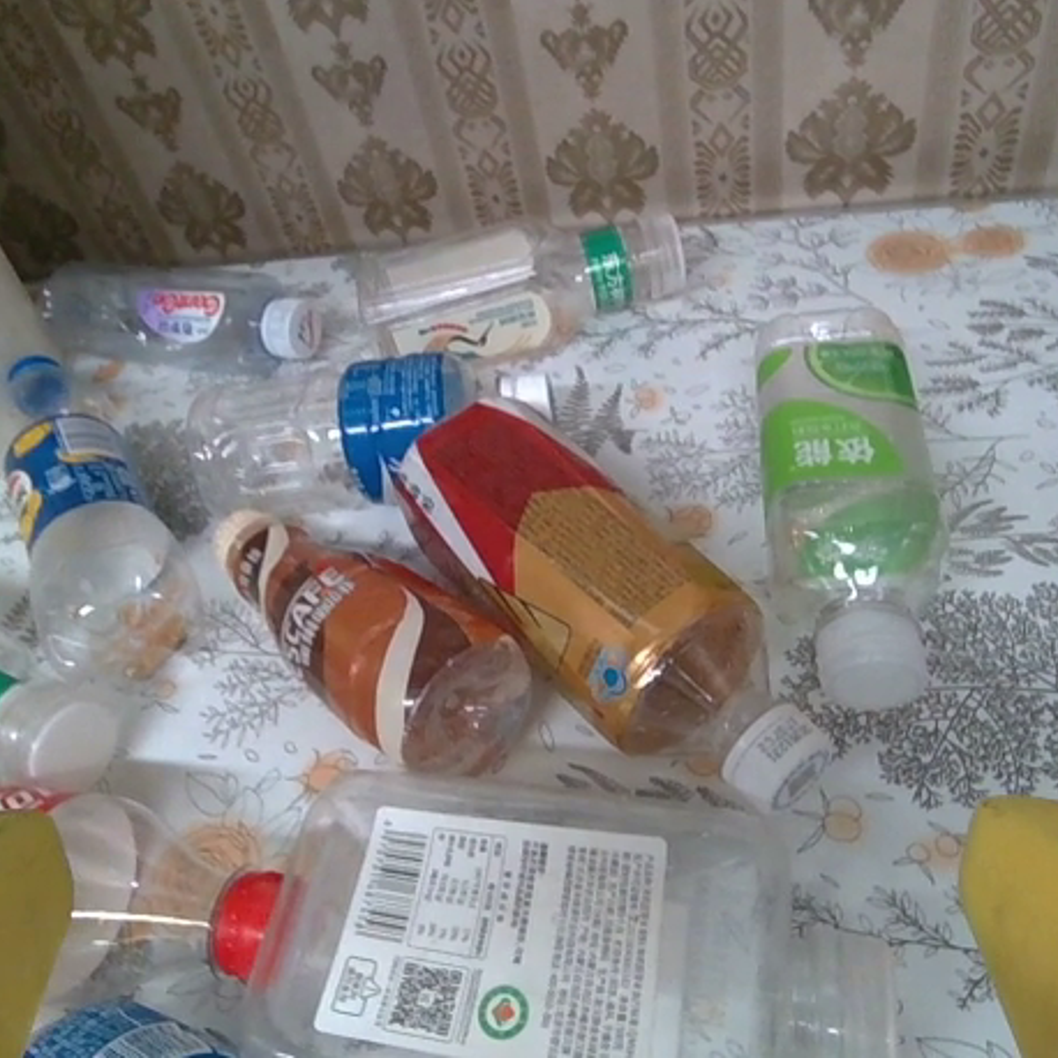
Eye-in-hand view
Does the brown bottle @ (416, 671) measure narrower than 7cm? (Y/N)
Y
Answer down or up: on screen, which way is the brown bottle from the white label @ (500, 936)?
up
